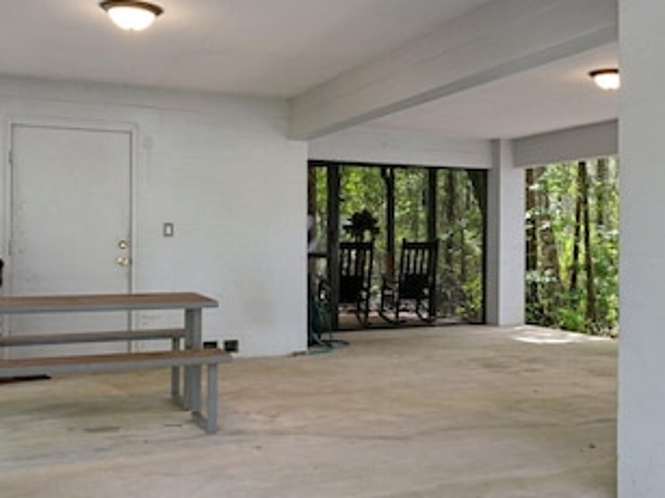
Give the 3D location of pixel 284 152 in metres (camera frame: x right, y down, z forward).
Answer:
(-0.44, -0.96, 8.01)

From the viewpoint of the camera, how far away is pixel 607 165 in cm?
1190

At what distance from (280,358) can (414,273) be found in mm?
2989

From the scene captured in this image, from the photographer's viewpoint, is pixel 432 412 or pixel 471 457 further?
pixel 432 412

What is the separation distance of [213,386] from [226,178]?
3.55 meters

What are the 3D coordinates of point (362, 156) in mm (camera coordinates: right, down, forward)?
(388, -1102, 9440)

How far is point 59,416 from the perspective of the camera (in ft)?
17.1

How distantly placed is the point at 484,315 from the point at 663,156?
7.81 meters

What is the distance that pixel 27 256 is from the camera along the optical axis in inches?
284

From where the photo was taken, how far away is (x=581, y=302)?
11.4 metres

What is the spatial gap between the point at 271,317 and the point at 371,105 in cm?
270

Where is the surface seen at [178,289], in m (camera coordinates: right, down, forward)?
(-1.40, 0.38, 7.71)

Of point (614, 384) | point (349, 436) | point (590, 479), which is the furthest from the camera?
point (614, 384)

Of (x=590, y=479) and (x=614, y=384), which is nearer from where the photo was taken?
(x=590, y=479)

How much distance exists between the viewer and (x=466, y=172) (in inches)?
409

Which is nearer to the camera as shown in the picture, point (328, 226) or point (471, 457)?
point (471, 457)

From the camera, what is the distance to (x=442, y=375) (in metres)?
6.44

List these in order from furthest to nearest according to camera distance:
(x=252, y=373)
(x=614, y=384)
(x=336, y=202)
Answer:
1. (x=336, y=202)
2. (x=252, y=373)
3. (x=614, y=384)

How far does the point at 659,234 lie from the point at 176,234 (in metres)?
5.54

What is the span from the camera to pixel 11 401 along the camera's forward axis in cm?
580

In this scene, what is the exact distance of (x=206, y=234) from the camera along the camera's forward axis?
7767mm

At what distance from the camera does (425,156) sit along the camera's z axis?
32.1ft

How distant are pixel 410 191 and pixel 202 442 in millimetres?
6373
